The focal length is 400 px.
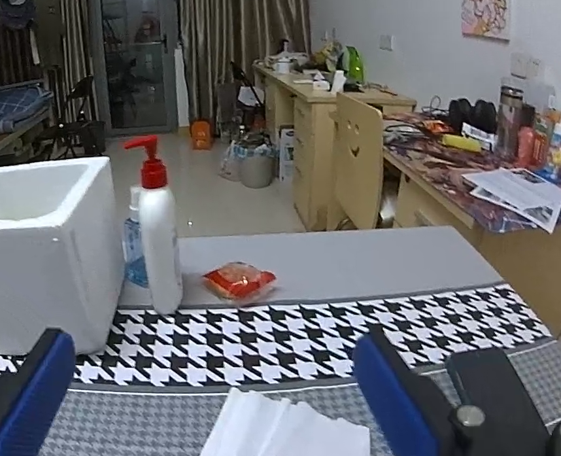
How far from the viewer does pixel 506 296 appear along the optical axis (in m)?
0.492

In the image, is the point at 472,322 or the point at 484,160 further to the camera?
the point at 484,160

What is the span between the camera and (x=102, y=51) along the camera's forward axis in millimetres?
3383

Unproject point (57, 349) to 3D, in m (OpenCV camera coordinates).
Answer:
(-0.059, 0.034, 0.093)

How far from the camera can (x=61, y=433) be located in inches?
10.99

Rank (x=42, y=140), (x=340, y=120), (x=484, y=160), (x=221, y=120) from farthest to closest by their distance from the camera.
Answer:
(x=221, y=120) → (x=42, y=140) → (x=340, y=120) → (x=484, y=160)

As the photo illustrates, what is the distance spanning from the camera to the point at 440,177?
0.885 meters

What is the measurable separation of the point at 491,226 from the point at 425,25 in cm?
141.5

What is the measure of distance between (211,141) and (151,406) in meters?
3.391

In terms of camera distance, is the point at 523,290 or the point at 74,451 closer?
the point at 74,451

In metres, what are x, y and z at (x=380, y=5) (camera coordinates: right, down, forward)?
(0.642, -1.303, 2.082)

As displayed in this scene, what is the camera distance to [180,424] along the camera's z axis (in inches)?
12.19

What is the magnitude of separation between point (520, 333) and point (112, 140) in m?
3.952

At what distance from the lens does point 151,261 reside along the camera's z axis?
0.407 meters

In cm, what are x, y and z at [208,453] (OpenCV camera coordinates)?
(-5.1, 18.2, 28.4)

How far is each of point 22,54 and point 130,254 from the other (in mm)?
3773

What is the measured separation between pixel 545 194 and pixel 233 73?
2.816 meters

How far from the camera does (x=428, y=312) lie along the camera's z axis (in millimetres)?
465

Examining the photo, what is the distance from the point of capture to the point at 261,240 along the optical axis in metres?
0.601

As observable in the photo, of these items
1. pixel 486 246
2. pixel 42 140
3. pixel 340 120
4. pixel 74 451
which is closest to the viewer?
pixel 74 451

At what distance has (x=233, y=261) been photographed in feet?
1.787

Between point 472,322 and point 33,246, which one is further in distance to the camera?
point 472,322

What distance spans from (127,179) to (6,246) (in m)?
2.693
